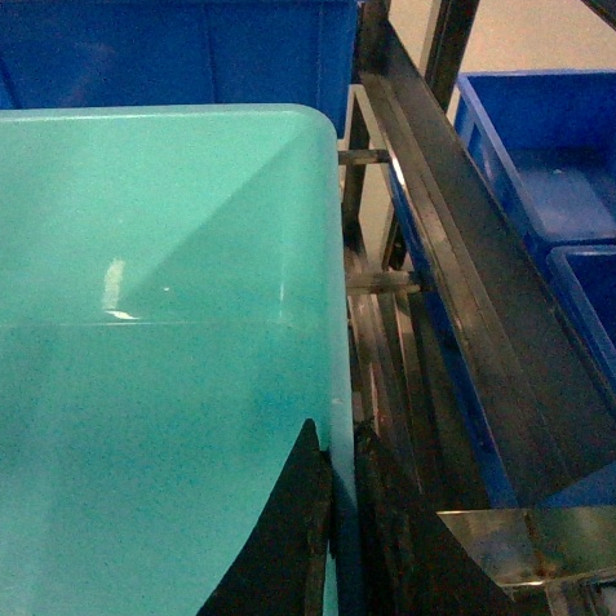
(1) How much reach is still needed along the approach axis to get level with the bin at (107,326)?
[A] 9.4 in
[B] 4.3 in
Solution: [B]
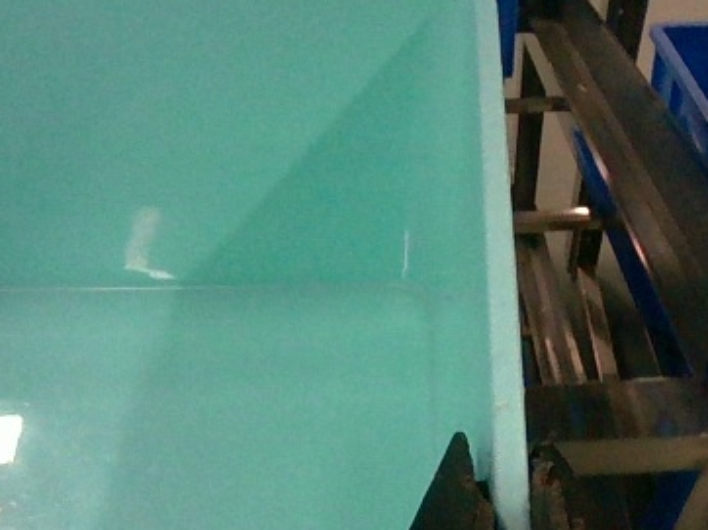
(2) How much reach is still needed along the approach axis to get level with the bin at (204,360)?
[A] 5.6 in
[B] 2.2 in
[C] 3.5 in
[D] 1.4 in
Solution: [C]
